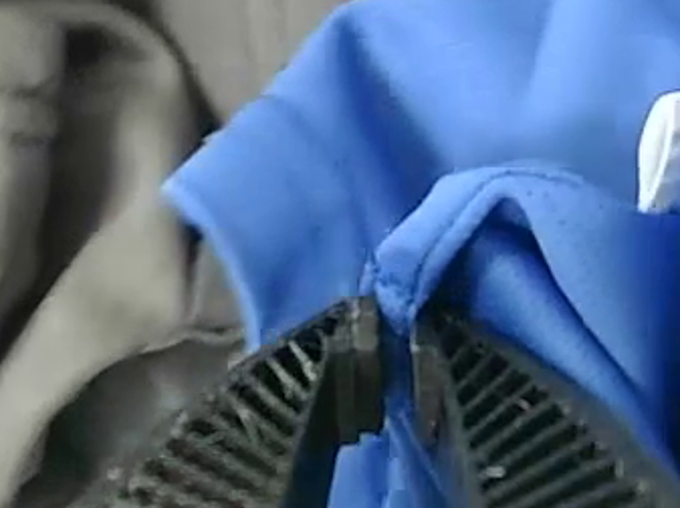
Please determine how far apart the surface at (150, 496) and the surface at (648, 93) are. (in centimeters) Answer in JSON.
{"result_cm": 7.6}
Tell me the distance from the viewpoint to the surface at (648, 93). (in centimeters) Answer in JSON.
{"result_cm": 11.5}
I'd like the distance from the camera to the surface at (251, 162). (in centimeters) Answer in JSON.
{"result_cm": 12.1}
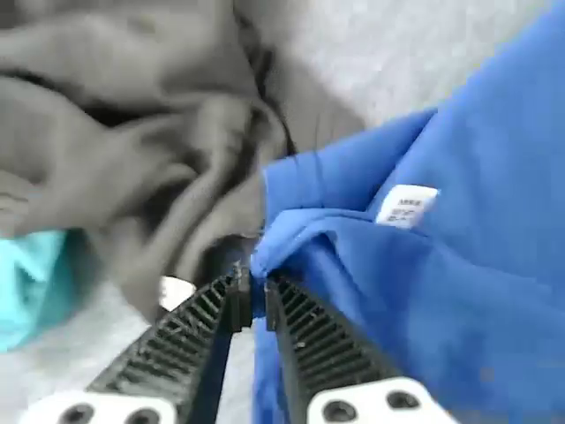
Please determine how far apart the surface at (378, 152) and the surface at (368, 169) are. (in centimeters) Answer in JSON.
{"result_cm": 0.6}
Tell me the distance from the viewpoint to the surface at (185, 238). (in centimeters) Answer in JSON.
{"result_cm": 13.5}
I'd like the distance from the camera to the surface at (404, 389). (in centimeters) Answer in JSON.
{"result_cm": 7.4}
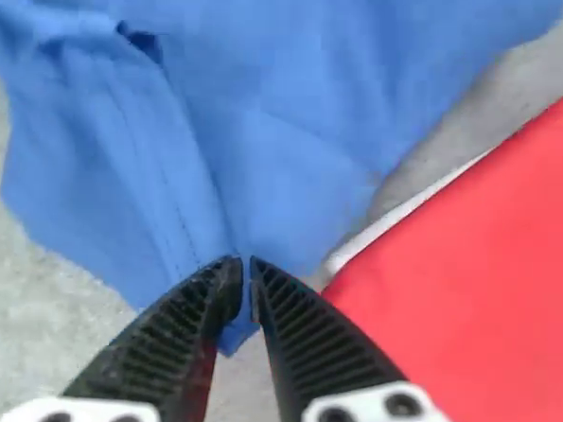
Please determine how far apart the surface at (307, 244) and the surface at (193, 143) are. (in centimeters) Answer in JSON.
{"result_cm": 5.7}
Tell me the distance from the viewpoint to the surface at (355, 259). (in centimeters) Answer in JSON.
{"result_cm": 16.4}
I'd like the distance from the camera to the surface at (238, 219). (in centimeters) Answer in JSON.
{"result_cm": 16.1}
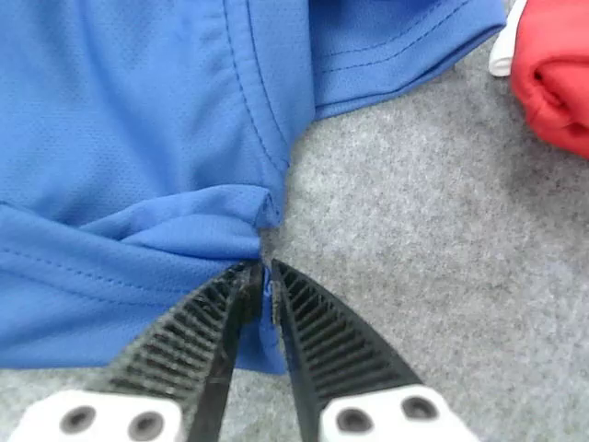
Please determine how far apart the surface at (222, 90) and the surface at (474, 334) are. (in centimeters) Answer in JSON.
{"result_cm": 11.4}
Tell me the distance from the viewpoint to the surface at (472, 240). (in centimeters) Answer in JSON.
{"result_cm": 14.5}
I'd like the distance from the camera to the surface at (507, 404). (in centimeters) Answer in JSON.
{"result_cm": 14.2}
